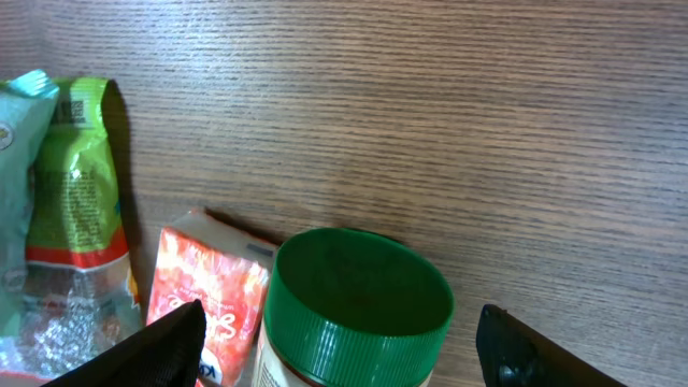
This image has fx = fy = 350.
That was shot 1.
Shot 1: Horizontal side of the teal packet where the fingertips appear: right
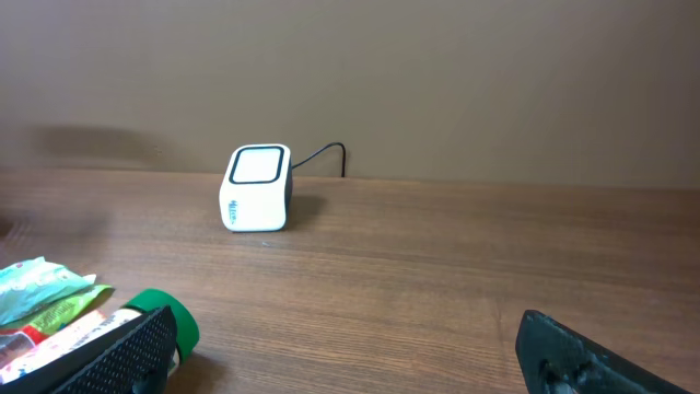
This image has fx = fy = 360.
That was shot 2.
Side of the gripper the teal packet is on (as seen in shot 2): left
